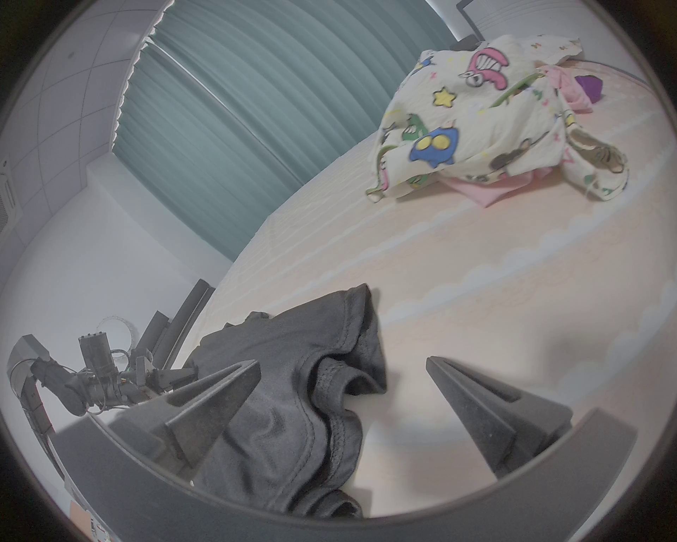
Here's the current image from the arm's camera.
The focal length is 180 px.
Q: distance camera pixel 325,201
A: 18.6in
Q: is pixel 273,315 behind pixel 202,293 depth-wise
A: No
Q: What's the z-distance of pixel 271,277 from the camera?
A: 14.4in
